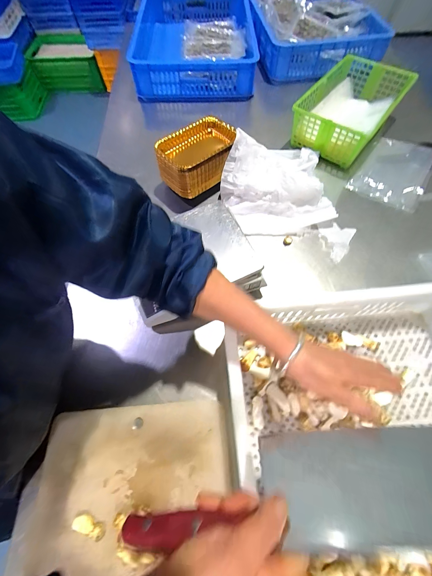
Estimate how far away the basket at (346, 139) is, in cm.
70.7
